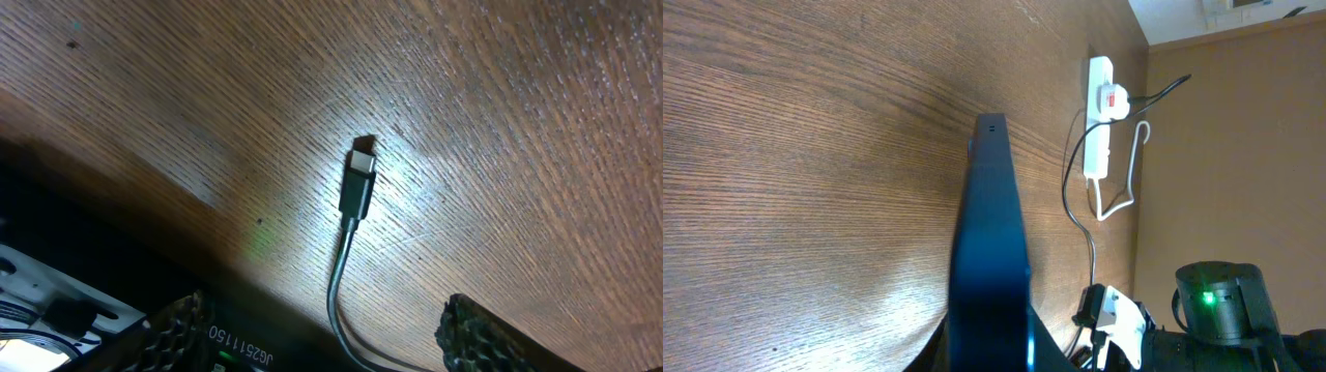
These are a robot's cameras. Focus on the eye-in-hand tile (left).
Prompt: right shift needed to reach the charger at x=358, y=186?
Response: Yes.

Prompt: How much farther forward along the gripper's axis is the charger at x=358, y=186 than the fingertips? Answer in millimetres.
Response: 33

